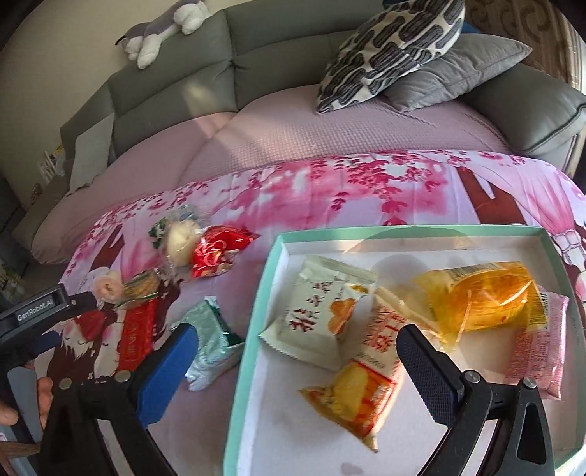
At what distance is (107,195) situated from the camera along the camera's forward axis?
1.992 feet

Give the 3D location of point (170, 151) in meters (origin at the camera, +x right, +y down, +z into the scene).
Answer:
(-0.382, -0.276, 0.646)

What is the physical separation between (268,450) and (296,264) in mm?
170

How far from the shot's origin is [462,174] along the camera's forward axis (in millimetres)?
257

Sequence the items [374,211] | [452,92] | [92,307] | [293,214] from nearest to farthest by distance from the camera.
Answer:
[92,307] < [374,211] < [293,214] < [452,92]

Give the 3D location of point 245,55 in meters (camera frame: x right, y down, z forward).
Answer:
(-0.189, -0.734, 0.737)

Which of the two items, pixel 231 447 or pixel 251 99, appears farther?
pixel 251 99

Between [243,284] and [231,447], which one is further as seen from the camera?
[243,284]

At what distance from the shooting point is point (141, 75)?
794 millimetres

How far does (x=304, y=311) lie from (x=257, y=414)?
3.63 inches

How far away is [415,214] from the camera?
236 millimetres

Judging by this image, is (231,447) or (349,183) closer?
(231,447)

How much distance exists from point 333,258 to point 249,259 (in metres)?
0.090

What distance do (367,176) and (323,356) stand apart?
8.92 inches

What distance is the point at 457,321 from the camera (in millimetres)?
123

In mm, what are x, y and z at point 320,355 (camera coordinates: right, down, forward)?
(20, 85, 159)

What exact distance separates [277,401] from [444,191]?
28.5cm

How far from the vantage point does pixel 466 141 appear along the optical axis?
32.3 centimetres

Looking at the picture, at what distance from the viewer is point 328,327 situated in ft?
0.528

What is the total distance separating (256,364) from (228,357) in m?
0.024

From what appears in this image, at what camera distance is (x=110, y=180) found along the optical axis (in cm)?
69.2

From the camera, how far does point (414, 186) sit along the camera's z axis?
0.262 metres

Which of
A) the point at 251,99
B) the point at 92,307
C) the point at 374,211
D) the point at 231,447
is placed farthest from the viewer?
the point at 251,99
